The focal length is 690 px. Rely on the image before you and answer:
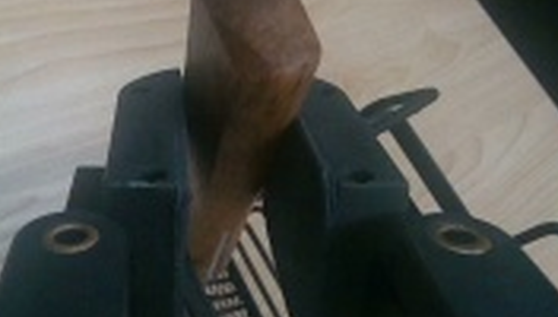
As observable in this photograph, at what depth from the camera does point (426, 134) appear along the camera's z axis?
0.419m

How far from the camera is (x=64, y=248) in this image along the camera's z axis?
66mm

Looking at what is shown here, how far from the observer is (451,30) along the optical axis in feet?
1.615

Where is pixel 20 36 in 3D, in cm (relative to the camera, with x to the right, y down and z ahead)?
(-11.3, -5.3, 28.5)

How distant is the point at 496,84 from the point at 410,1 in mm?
79

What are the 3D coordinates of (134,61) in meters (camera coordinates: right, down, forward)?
(-0.068, -0.045, 0.316)

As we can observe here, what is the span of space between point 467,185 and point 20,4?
0.879 feet

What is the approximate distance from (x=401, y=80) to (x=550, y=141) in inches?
4.97

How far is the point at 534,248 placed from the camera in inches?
16.89

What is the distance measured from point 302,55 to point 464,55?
1.389 ft

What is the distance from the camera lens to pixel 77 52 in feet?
0.982

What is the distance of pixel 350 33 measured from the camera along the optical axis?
1.394 feet

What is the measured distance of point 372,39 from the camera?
0.434 meters

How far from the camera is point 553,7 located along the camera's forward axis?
1.305 metres

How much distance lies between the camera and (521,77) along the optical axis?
0.512 metres

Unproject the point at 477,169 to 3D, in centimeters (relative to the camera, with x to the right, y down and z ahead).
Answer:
(11.3, 0.5, 43.0)

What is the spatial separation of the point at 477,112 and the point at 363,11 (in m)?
0.096
